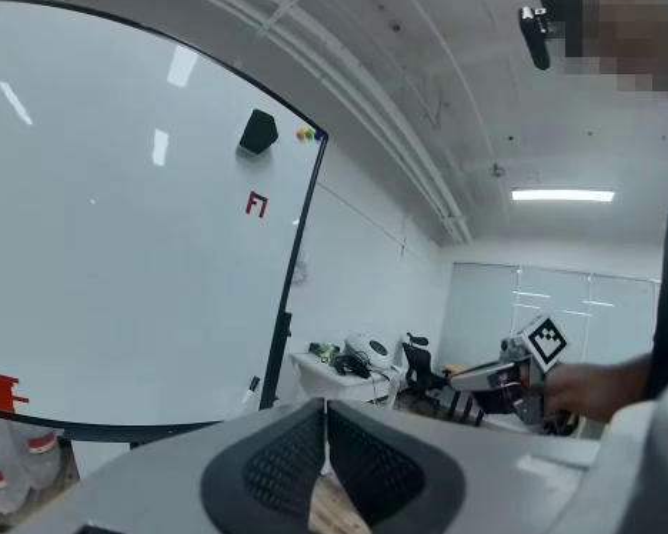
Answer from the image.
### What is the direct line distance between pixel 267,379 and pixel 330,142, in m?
2.06

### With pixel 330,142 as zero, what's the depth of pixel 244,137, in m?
-1.49

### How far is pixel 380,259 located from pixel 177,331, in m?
2.29

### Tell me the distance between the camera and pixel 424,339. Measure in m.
2.75

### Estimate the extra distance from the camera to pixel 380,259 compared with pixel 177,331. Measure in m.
2.11

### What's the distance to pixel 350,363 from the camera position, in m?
1.42

